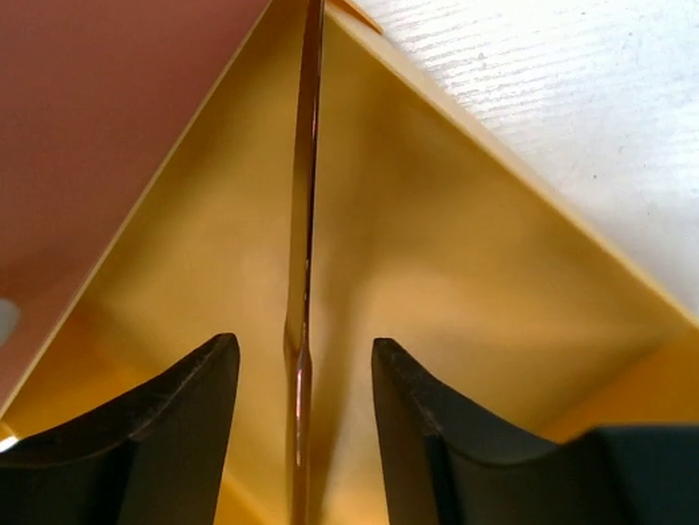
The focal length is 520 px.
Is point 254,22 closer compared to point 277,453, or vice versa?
point 254,22

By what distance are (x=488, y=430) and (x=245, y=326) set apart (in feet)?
0.484

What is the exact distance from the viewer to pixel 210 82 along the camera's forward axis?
0.356 feet

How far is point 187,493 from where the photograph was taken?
0.097 meters

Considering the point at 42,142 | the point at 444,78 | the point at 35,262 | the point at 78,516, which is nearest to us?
the point at 78,516

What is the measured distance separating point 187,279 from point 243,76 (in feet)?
0.275

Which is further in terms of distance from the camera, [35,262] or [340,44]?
[340,44]

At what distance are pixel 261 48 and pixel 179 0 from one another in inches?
4.20

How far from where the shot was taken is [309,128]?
177 mm

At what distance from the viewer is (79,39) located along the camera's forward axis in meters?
0.074

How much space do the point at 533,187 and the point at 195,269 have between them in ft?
0.433

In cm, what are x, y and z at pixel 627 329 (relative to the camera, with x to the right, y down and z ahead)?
(8.6, 2.1, 16.5)

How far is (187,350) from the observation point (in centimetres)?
22.3

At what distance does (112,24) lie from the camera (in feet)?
0.249

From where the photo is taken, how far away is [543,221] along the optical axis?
0.550ft

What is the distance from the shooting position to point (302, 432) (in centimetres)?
21.0

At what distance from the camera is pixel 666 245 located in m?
0.159

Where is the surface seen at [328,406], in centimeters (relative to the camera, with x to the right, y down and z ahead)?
(-0.9, 5.8, 20.6)

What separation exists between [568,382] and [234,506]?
0.494 feet

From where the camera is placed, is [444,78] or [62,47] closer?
[62,47]

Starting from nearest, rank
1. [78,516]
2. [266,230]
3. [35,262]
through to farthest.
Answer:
[78,516] < [35,262] < [266,230]

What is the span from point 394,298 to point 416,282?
10mm

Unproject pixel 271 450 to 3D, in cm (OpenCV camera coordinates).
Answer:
(-3.3, 8.1, 21.8)
